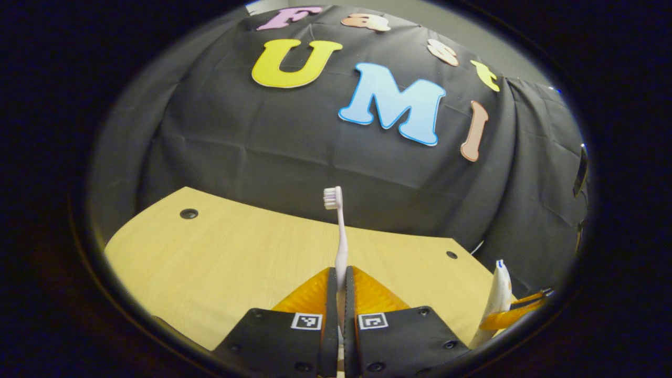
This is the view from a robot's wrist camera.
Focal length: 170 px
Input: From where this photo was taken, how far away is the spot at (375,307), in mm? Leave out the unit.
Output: 71
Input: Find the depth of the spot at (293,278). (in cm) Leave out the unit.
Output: 29
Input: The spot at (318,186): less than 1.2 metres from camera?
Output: Yes
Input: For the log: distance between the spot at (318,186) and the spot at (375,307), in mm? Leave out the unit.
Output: 585
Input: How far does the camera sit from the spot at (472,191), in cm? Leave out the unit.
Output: 60
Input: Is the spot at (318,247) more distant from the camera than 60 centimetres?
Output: No
